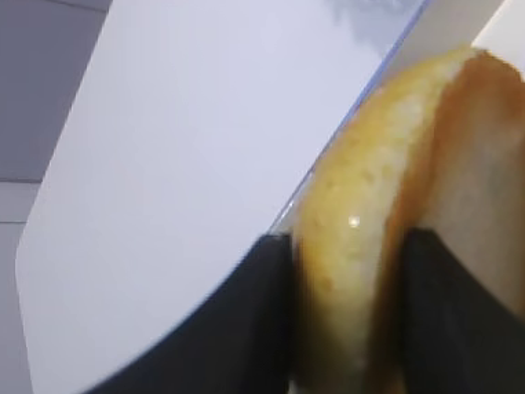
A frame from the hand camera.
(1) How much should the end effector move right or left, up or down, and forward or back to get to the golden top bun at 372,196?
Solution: 0.2 in right; 0.9 in up; 0.1 in back
